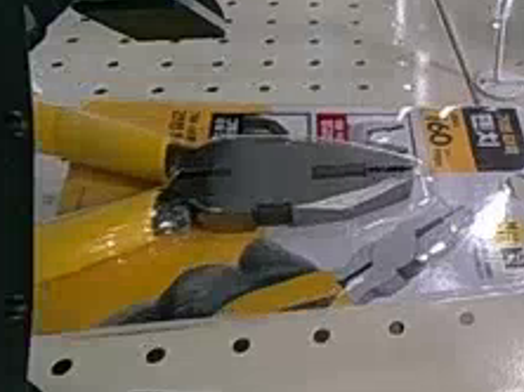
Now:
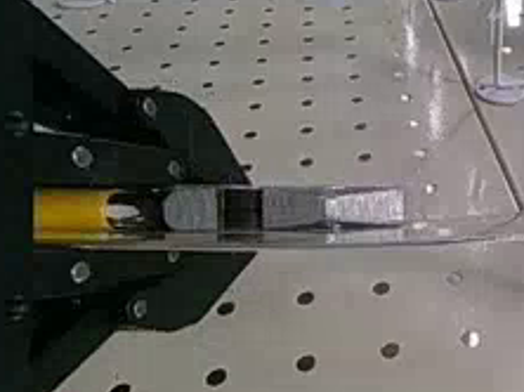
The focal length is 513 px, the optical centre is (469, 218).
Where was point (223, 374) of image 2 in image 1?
[247, 342]
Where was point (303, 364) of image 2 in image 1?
[319, 337]
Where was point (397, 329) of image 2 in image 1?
[402, 309]
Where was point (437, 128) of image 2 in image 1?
hidden
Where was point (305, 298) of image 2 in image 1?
hidden
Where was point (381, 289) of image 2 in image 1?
hidden
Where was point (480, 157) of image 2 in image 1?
hidden
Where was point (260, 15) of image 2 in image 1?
out of view
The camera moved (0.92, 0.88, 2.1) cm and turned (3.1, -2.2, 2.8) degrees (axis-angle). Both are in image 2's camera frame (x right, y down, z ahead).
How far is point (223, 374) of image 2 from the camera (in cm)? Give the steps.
Match in image 1: (247, 342)
Lens distortion: small
Corrected for the turn = (247, 342) rotated by (-3.1, 2.2, -2.8) degrees = (274, 380)
Shift in x = 274 - 223 = 51 px
Pixels from centre = 274 - 469 = -195 px
Depth = (focal length * move right - pixels from centre * move ahead) / shift = (513 * 0.92 - (-195) * 2.1) / 51 = (471.96 - (-409.5)) / 51 = 881.46 / 51 = 17.3 cm
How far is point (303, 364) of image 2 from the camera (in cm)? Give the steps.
Match in image 1: (319, 337)
Lens distortion: small
Corrected for the turn = (319, 337) rotated by (-3.1, 2.2, -2.8) degrees = (345, 372)
Shift in x = 345 - 303 = 42 px
Pixels from centre = 345 - 469 = -124 px
Depth = (focal length * move right - pixels from centre * move ahead) / shift = (513 * 0.92 - (-124) * 2.1) / 42 = (471.96 - (-260.4)) / 42 = 732.36 / 42 = 17.4 cm
